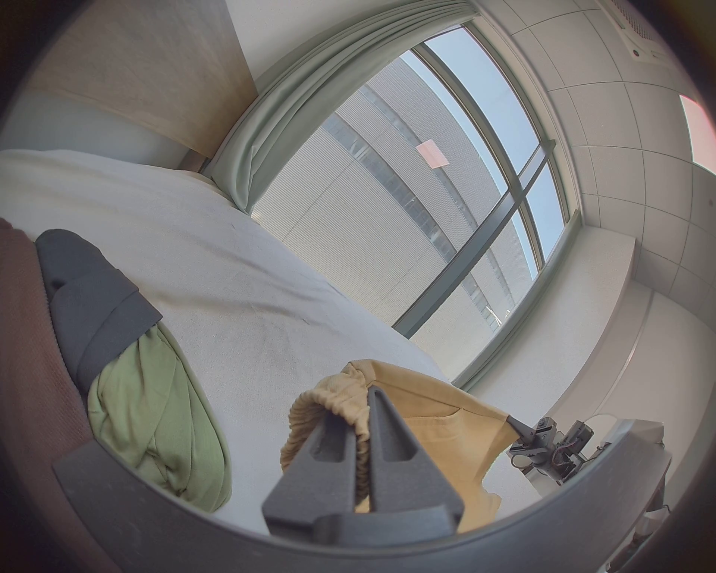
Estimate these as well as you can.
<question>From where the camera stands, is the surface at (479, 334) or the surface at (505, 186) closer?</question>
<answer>surface at (505, 186)</answer>
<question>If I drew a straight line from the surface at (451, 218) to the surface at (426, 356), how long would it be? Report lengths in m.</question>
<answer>1.06</answer>
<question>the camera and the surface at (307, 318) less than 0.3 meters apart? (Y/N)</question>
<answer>N</answer>
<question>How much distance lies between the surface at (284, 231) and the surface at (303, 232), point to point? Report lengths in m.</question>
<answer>0.11</answer>
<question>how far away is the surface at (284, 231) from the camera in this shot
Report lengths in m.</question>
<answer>1.00</answer>
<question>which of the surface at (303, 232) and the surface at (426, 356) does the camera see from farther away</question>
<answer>surface at (426, 356)</answer>
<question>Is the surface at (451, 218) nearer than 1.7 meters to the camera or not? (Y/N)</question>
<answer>Y</answer>
